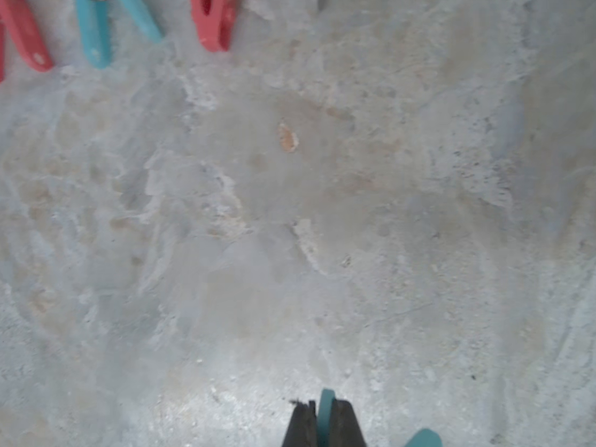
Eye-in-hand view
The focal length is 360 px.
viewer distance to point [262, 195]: 6 in
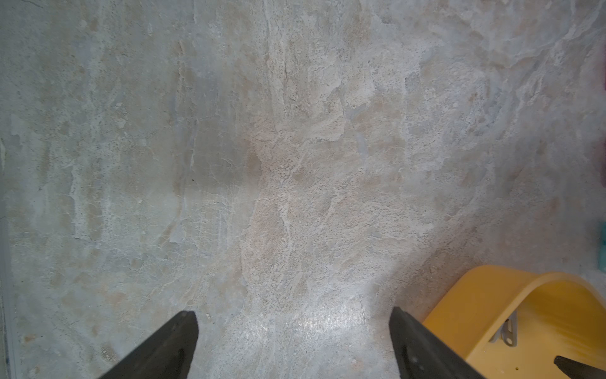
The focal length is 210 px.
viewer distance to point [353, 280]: 8 in
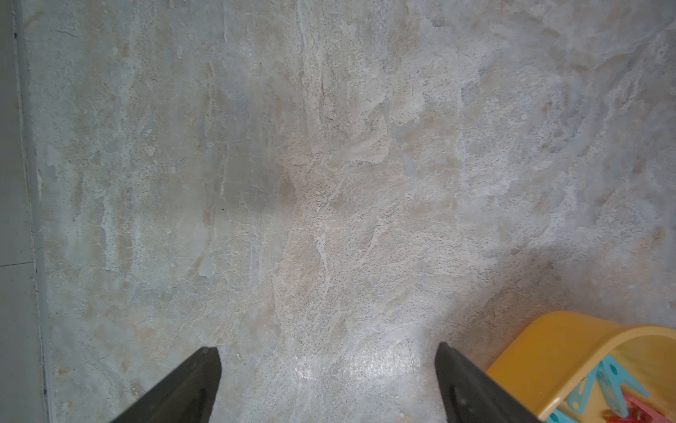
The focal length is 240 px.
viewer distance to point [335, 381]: 8 in
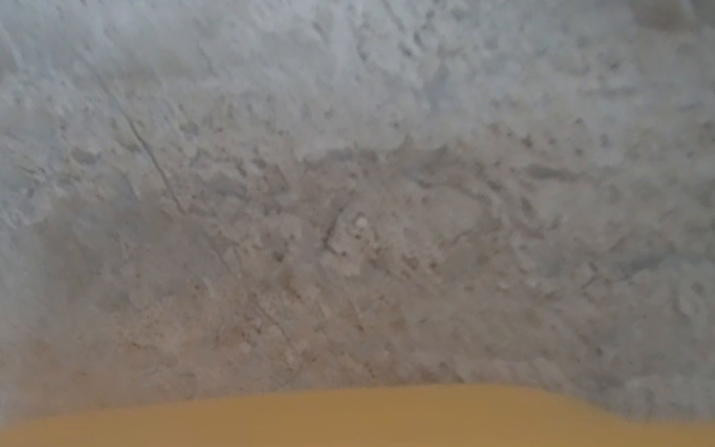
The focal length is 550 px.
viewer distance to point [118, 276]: 4 in
